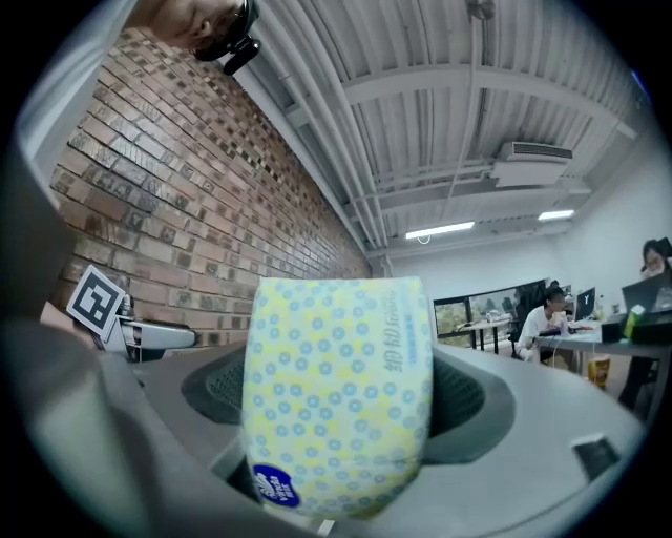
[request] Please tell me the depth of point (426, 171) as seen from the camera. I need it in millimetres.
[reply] Estimated at 1829 millimetres.
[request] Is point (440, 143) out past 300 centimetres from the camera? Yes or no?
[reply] no
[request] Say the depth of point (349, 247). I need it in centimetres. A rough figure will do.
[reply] Depth: 231 centimetres.
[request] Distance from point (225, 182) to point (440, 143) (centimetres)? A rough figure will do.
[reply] Roughly 226 centimetres in a straight line.
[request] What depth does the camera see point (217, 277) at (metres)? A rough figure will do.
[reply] Its depth is about 0.50 metres.
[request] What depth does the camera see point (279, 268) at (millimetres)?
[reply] That's 848 millimetres.
